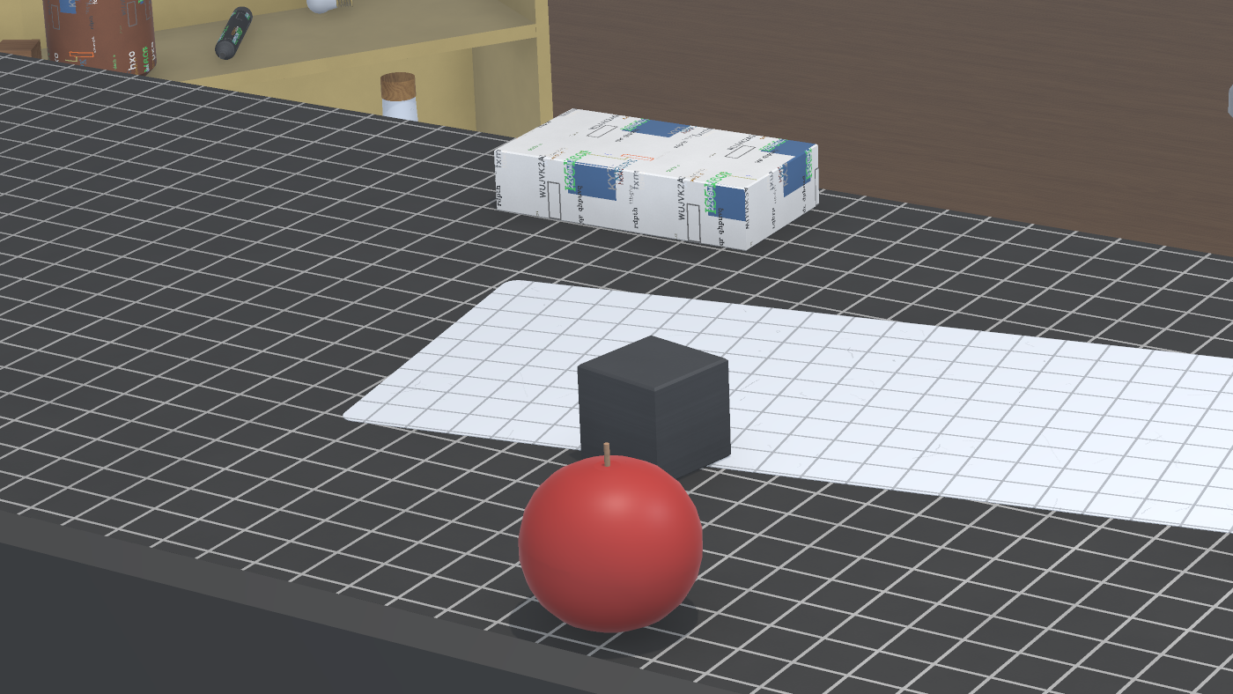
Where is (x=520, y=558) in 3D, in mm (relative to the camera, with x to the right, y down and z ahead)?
(-42, 92, 1648)

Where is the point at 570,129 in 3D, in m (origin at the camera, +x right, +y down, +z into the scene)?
(-0.027, -0.126, 2.197)

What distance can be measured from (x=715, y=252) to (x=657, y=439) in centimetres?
32.9

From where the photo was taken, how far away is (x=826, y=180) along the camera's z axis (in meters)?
4.617

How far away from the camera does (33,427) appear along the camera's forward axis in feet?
6.233

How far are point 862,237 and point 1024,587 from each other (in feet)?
1.535

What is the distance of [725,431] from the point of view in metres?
1.823

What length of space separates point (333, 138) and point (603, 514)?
2.455 ft

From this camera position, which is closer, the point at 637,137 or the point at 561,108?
the point at 637,137

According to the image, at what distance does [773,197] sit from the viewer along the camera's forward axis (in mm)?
2119

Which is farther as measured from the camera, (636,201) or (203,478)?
(636,201)

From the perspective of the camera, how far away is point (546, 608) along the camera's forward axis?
1.643 metres

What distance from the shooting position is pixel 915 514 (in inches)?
69.25

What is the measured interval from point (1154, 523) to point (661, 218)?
0.467m

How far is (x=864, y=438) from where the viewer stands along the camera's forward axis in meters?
1.846

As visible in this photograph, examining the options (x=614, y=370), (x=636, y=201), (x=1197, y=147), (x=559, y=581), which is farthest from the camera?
(x=1197, y=147)

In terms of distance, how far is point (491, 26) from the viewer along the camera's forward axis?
3239mm

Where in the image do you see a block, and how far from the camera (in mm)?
[656,405], 1782 mm
